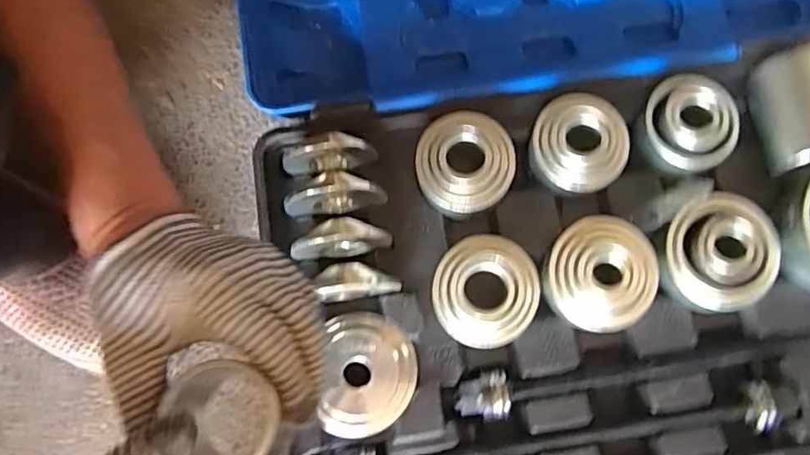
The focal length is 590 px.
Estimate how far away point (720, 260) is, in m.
0.416
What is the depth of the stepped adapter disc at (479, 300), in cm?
43.8
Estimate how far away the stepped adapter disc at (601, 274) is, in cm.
43.6
